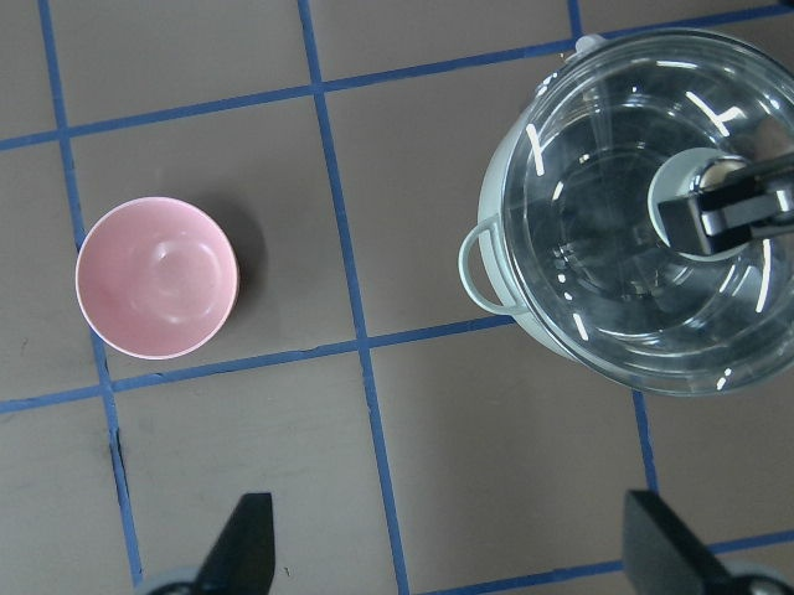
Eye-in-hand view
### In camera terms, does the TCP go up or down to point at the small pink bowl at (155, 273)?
up

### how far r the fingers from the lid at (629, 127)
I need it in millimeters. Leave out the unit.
391

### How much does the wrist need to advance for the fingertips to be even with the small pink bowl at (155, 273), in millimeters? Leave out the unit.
366

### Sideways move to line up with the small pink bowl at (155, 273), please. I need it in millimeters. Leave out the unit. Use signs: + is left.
234

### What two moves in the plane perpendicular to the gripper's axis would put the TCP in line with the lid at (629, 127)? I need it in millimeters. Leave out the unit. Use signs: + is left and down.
(-170, -163)

